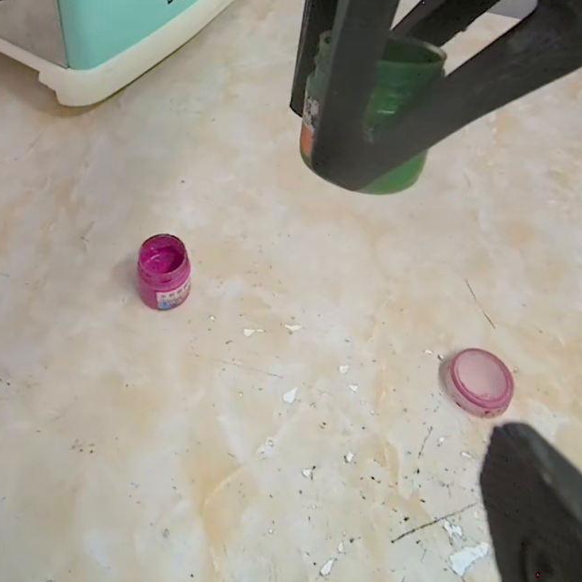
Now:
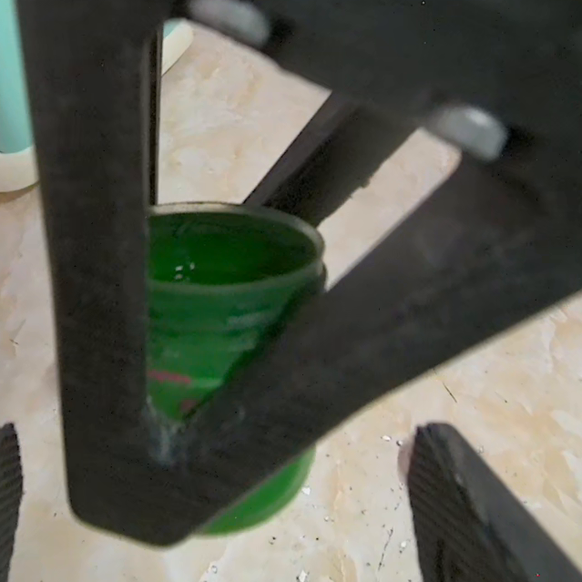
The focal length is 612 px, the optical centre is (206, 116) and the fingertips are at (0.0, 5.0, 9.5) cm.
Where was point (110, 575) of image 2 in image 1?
[177, 438]
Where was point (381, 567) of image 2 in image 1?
[420, 456]
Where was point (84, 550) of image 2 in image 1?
[155, 415]
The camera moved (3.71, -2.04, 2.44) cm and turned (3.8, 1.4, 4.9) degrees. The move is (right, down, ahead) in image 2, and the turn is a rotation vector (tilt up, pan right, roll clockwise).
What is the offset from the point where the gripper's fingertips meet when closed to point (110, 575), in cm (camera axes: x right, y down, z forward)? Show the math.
In image 1: (177, 438)
Lens distortion: small
Corrected for the turn = (177, 438) rotated by (-3.8, -1.4, -4.9) degrees = (191, 494)
Parallax in x = 191 - 110 = 81 px
Pixels from centre = 191 - 206 = -15 px
Depth = (focal length * move right - pixels from centre * move ahead) / parallax = (612 * 3.71 - (-15) * 2.44) / 81 = (2270.52 - (-36.6)) / 81 = 2307.12 / 81 = 28.5 cm
Right of the camera: about -4.5 cm
Down from the camera: about 20.1 cm
From the fingertips = (right, down, depth) - fingertips = (-4.5, 20.1, 28.5) - (0.0, 5.0, 9.5) = (-4.5, 15.1, 19.0) cm
Between the fingers? no
